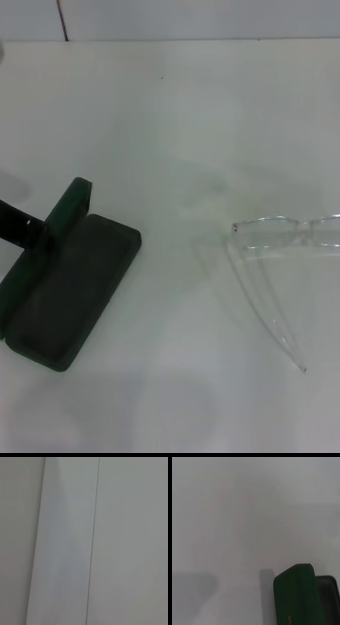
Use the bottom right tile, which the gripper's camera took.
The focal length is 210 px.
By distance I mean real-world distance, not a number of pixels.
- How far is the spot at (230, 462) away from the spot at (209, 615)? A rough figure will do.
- 9 inches
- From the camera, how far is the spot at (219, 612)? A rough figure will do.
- 10 inches
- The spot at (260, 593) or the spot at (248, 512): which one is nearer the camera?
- The spot at (260, 593)
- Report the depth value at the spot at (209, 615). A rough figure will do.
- 10 inches
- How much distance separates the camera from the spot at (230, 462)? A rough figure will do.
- 13 inches
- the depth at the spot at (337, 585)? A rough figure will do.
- 11 inches
